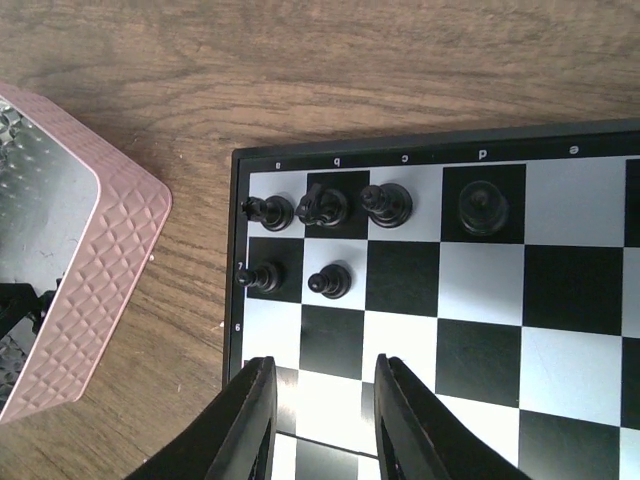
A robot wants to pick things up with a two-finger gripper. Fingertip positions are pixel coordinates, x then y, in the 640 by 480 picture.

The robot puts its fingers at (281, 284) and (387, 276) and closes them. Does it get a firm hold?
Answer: Yes

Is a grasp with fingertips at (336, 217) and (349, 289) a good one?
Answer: No

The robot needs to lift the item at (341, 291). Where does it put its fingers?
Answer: [[300, 282], [365, 280]]

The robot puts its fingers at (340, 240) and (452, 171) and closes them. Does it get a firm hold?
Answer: No

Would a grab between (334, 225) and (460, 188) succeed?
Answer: No

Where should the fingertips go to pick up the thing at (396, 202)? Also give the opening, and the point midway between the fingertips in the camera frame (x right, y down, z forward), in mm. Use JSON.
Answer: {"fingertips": [[351, 194], [429, 215]], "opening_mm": 35, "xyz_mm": [30, -15, 164]}

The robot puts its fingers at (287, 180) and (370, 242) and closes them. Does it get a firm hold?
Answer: No

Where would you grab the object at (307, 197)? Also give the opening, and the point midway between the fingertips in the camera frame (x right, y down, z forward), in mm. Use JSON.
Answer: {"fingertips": [[325, 265], [328, 154]], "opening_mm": 50, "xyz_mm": [4, -14, 176]}

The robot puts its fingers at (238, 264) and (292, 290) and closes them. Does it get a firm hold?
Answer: Yes

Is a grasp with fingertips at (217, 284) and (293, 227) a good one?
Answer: No

